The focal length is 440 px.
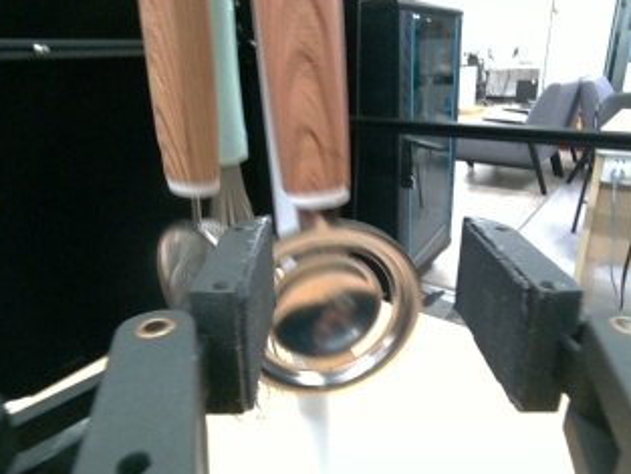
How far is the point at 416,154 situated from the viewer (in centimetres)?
175.4

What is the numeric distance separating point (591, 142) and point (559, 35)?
372.4 cm

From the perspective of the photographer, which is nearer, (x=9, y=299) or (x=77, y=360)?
(x=9, y=299)

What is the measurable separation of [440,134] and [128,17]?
2.729 feet

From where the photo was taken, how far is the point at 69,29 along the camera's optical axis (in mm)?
1000

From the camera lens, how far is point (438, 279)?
6.527 ft

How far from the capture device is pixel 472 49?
4.485m

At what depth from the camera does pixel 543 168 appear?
317.2cm

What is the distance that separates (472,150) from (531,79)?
1890 millimetres

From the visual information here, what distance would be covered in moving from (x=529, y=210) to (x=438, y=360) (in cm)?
249.6

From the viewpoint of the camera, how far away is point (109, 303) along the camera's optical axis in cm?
123.6

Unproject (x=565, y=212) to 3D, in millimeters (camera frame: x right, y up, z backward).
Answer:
(1537, 149, -2592)

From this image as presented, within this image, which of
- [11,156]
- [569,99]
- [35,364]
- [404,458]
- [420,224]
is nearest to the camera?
[404,458]

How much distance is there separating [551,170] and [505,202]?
2.178 ft

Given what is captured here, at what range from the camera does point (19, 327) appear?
107.3 centimetres

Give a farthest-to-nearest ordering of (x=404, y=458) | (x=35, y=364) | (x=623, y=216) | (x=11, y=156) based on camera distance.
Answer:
(x=623, y=216) > (x=35, y=364) > (x=11, y=156) > (x=404, y=458)

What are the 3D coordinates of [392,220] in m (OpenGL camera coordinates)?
(0.286, 0.060, -1.609)

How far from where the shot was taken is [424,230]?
1993mm

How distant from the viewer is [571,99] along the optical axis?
9.343 feet

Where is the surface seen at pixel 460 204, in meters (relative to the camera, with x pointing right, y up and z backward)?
(0.973, 0.216, -2.873)

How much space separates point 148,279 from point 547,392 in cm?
134.2

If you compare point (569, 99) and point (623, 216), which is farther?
point (569, 99)

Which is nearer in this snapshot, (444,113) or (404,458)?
(404,458)
